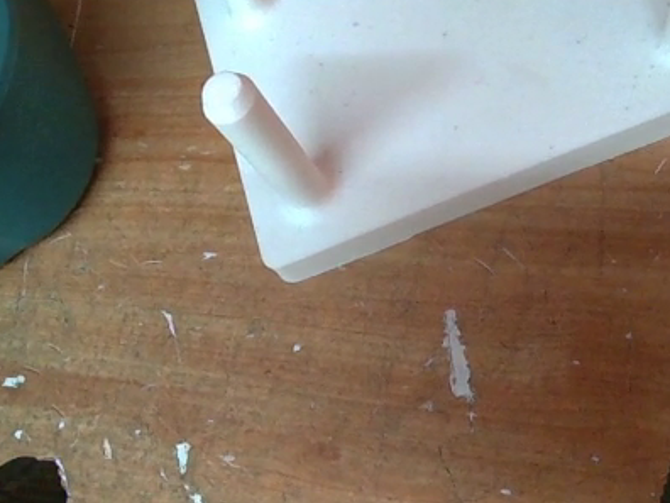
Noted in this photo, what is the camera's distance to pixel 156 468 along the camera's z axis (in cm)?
20.7

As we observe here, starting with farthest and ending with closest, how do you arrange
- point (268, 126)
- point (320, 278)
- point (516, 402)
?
point (320, 278)
point (516, 402)
point (268, 126)

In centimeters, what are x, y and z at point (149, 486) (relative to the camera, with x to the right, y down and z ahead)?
(-5.8, 7.4, 20.6)

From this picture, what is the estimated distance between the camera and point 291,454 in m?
0.196

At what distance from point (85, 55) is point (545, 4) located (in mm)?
184

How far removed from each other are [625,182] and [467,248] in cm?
5.1

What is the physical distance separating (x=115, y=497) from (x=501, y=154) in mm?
159

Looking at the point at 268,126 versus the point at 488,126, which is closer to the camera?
the point at 268,126

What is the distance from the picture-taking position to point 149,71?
0.262 metres

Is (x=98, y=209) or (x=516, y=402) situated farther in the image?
(x=98, y=209)

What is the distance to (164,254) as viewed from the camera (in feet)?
0.762

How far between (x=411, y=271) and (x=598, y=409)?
6.6 cm

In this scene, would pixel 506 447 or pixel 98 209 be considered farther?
pixel 98 209

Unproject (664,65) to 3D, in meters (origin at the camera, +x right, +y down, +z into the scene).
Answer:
(0.095, -0.054, 0.186)

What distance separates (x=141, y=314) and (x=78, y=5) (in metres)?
0.147

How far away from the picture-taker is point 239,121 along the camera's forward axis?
0.504 ft

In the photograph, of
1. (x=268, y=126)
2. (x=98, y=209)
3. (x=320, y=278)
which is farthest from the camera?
(x=98, y=209)

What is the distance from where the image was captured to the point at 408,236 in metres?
0.206

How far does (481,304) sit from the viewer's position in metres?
0.194

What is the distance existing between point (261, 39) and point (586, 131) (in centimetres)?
11.5

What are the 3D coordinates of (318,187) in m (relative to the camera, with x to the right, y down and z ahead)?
(-0.005, -0.019, 0.198)

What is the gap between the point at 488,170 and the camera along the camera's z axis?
0.192m

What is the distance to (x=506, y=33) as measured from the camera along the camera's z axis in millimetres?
204
